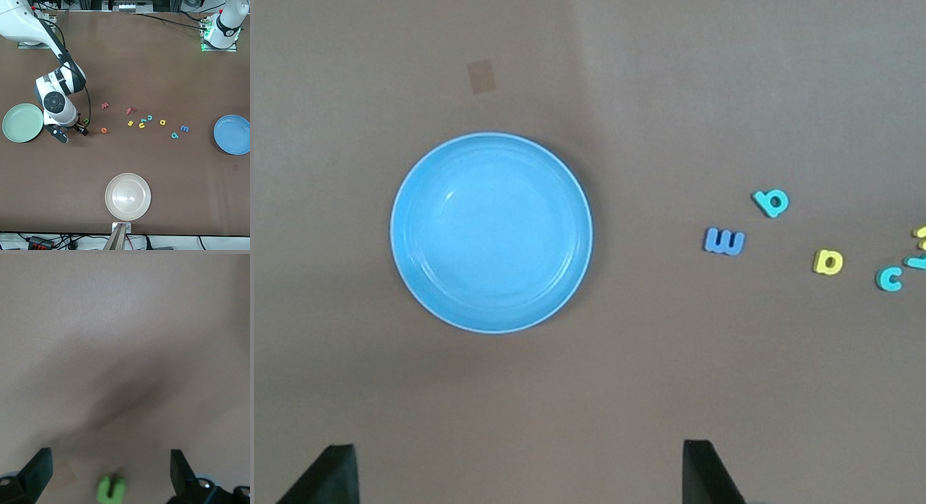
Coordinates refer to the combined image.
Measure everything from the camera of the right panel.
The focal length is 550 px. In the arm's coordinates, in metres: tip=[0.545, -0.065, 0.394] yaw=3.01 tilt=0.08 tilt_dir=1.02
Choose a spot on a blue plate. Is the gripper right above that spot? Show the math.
Blue plate: pixel (494, 231)
Going straight down, the gripper lands at: (560, 241)
Offset right in the picture ~ -0.067 m
Offset up in the picture ~ 0.011 m
Picture right, in the arm's axes = (cos(yaw), sin(yaw)) = (cos(3.01), sin(3.01)) = (-0.991, 0.131)
Picture up, in the arm's axes = (-sin(yaw), cos(yaw)) = (-0.131, -0.991)
Move = offset right * picture right + offset up * picture up = -0.067 * (-0.991, 0.131) + 0.011 * (-0.131, -0.991) = (0.065, -0.020) m
Goal = tip + move = (0.545, -0.065) + (0.065, -0.020) = (0.610, -0.085) m
Distance to move = sqrt(0.065**2 + (-0.020)**2) = 0.068 m
Lined up (within 0.02 m)? 0.068 >= 0.02, so no
